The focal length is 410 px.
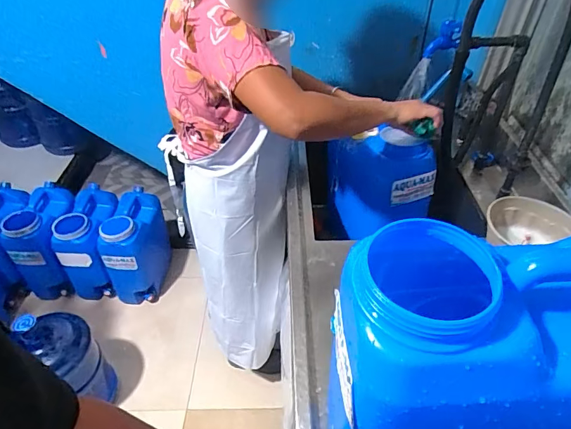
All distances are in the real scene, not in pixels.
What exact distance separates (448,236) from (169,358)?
1.56 meters

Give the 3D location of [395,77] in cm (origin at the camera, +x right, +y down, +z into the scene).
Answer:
(35.5, -44.3, 130.6)

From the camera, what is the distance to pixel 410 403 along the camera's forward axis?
1.047 feet

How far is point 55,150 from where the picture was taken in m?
2.15

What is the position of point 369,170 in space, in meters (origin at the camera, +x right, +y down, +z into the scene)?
(0.206, -0.108, 0.994)

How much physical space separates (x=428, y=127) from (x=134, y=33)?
0.96 meters

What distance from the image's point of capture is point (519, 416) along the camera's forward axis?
1.101 feet

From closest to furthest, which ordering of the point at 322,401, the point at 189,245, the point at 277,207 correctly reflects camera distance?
the point at 322,401
the point at 277,207
the point at 189,245

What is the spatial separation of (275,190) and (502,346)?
0.75 meters

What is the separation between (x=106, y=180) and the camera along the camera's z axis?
232.2 cm

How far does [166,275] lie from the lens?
5.936 feet

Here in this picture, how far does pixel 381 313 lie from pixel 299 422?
419mm

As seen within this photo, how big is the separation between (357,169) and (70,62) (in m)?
1.05

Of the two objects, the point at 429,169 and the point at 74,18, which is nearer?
the point at 429,169

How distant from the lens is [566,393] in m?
0.33

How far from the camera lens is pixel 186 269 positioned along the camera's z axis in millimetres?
1868

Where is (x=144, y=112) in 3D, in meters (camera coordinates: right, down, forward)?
(-0.499, -0.364, 1.501)

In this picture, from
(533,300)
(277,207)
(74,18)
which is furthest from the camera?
(74,18)

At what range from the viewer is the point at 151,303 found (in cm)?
173.4

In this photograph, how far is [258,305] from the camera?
1.20 metres

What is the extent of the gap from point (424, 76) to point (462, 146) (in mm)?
298

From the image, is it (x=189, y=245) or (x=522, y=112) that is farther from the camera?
(x=189, y=245)

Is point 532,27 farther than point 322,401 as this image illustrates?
Yes
